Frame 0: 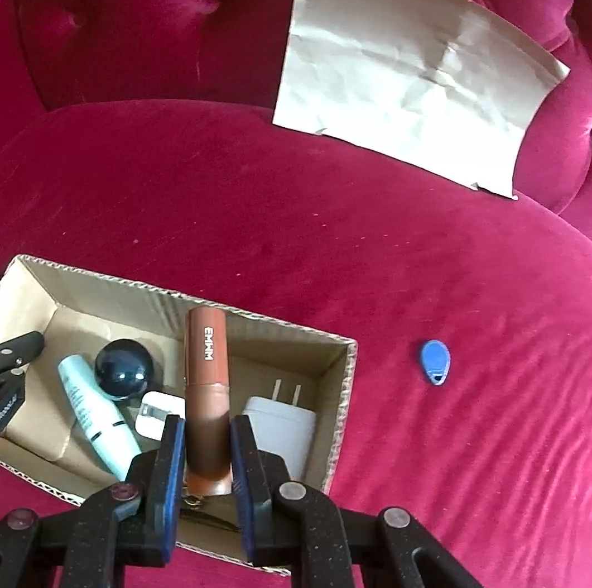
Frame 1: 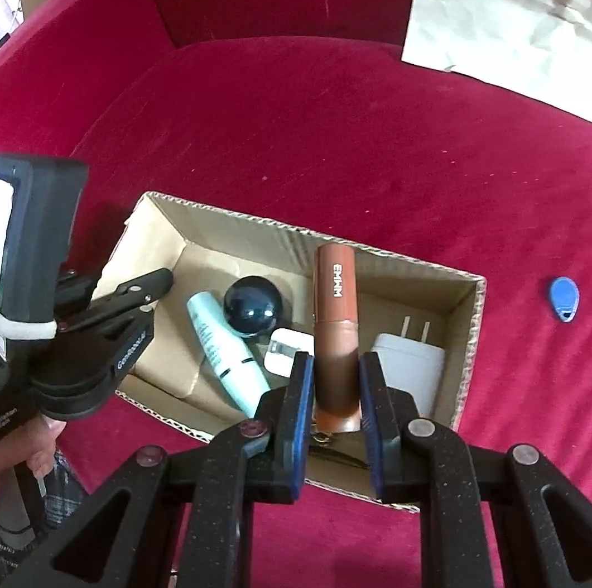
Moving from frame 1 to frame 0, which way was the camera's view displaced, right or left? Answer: right
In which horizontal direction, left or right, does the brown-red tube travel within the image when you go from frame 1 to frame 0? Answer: left
